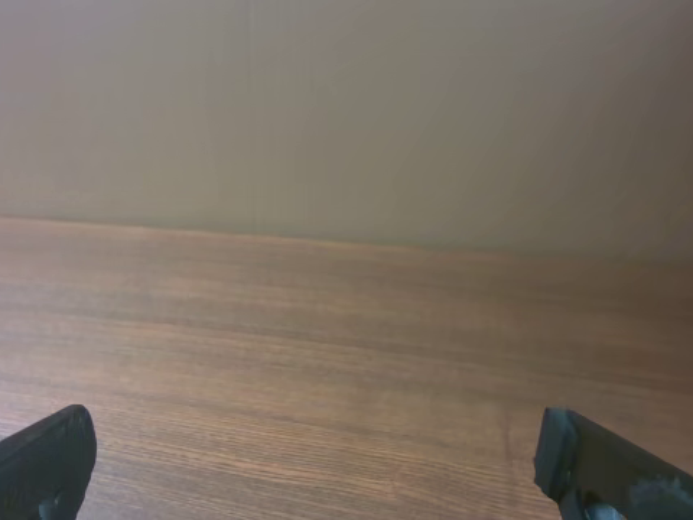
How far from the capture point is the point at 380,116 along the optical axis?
58.0cm

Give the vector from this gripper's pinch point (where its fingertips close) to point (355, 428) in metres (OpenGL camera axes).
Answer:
(0.012, -0.088, -0.247)

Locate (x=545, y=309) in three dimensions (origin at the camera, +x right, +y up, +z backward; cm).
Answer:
(20.7, -5.2, -49.8)

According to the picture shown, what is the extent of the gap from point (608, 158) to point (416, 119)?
0.232 m

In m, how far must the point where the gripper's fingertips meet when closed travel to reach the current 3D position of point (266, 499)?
0.227

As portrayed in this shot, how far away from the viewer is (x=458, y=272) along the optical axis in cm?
56.8

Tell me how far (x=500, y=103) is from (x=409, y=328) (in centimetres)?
29.4

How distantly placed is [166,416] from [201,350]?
3.23 inches

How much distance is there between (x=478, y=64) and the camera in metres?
0.543

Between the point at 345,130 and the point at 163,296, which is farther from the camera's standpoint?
the point at 345,130

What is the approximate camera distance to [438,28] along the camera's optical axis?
20.94 inches

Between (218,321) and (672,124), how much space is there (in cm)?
54.7

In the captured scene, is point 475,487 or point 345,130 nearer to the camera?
point 475,487

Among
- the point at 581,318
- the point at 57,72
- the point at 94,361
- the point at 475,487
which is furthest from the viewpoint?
the point at 57,72

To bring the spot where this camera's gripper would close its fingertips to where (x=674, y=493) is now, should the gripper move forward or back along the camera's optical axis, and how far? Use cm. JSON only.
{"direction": "back", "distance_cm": 3.1}

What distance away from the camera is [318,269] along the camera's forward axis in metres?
0.566

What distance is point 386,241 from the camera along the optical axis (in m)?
0.648

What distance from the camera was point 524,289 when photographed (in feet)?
1.758

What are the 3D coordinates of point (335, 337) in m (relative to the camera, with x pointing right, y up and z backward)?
(-0.011, -0.073, -0.443)

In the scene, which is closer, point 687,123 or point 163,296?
point 163,296

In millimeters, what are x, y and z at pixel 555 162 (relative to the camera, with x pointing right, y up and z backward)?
(252, 118, -578)

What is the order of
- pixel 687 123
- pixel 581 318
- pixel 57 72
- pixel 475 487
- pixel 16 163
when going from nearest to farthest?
pixel 475 487 → pixel 581 318 → pixel 687 123 → pixel 57 72 → pixel 16 163

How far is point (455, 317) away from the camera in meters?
0.481

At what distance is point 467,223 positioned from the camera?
623 millimetres

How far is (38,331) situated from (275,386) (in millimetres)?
248

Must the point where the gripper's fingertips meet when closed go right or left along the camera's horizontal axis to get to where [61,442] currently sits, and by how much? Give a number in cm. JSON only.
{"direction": "left", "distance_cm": 4.5}

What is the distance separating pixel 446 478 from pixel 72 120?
0.644 meters
